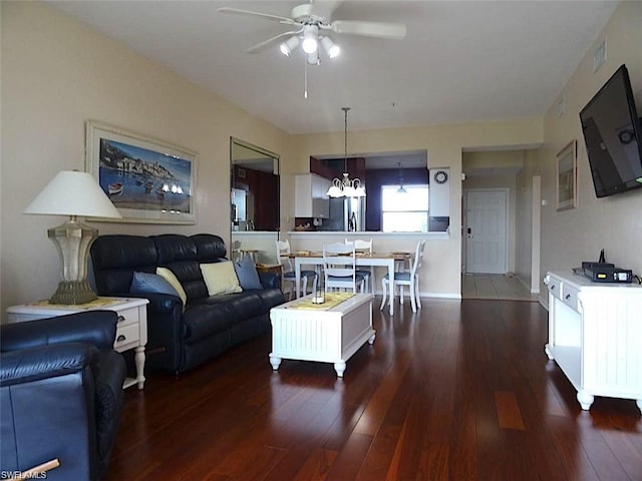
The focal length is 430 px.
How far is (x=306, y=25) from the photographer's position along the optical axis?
2.94 m

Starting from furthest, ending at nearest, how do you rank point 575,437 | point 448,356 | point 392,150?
point 392,150, point 448,356, point 575,437

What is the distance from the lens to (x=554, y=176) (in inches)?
212

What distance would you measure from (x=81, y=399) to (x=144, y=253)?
83.6 inches

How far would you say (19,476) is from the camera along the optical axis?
1487 millimetres

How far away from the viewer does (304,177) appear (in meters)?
7.41

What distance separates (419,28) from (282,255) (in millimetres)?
3603

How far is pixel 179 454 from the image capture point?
6.53ft

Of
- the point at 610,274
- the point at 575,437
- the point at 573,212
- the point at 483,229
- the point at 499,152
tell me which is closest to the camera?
the point at 575,437

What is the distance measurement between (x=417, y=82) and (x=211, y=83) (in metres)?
2.27

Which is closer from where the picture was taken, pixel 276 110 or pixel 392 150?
pixel 276 110

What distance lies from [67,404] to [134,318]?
1.24 metres

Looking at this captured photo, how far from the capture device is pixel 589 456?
1980 mm

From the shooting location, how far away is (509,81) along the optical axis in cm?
472

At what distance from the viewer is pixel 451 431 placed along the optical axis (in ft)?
7.28

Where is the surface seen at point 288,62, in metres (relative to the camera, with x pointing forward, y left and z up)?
(4.18, 0.31, 1.72)

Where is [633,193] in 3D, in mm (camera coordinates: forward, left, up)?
(2836, -2048, 306)

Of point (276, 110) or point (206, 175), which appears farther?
point (276, 110)

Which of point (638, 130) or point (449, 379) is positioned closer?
point (638, 130)

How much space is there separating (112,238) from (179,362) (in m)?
1.10

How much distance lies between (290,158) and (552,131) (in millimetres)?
3912

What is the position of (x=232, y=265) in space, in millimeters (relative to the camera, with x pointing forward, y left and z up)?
(4402, 903, -250)

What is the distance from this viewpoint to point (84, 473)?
5.14 ft
